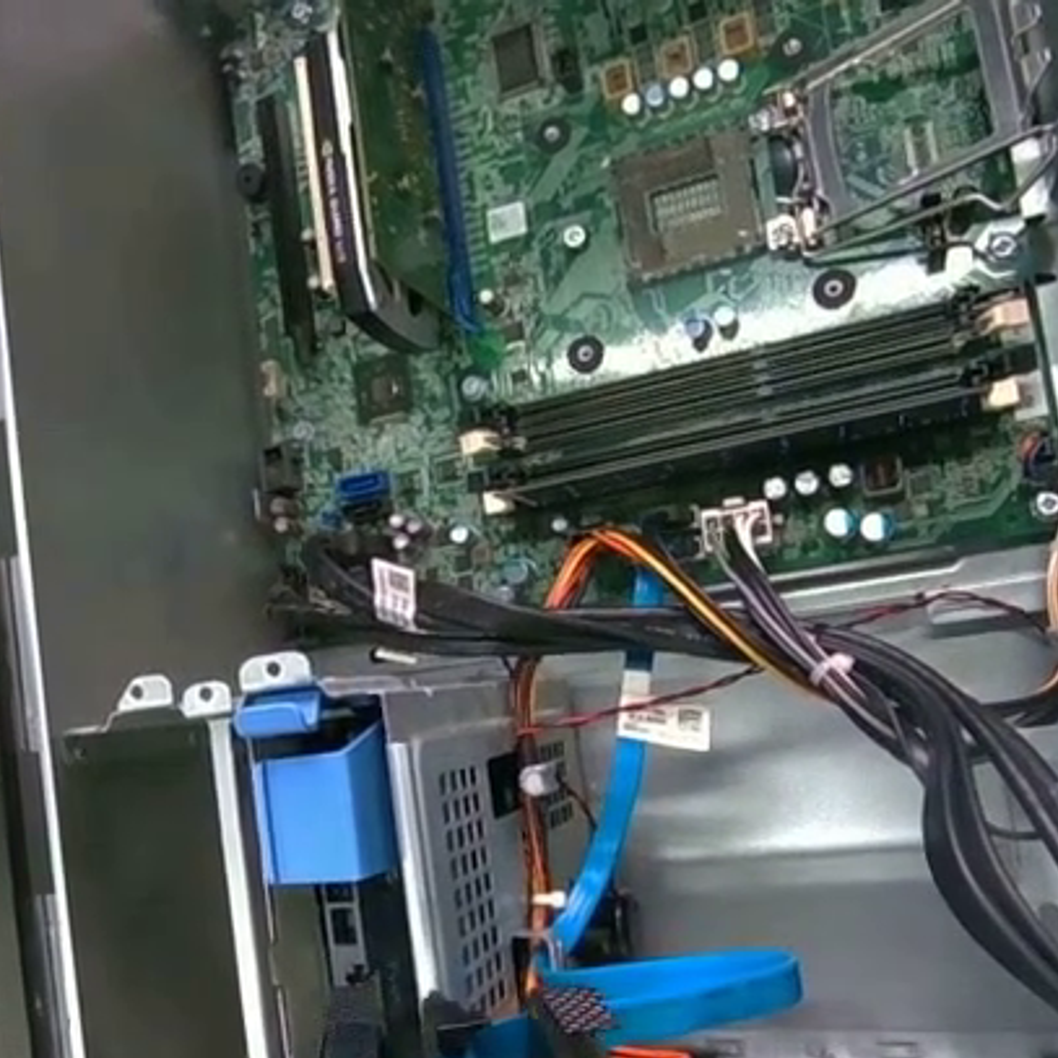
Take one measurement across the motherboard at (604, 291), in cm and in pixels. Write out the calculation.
True span ≈ 25.0 cm
Edge pixels: (257, 305), (1042, 275)
Apparent span = √((1042 - 257)² + (305 - 275)²) = 786 px
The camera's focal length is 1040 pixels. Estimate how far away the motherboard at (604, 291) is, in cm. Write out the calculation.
Depth = focal length · true span / apparent span = 1040 · 25.0 / 786 = 33.1 cm
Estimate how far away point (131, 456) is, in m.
0.291
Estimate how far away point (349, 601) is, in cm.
29.7
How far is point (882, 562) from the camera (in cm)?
29.2
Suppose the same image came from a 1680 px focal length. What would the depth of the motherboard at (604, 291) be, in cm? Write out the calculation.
Depth = focal length · true span / apparent span = 1680 · 25.0 / 786 = 53.4 cm
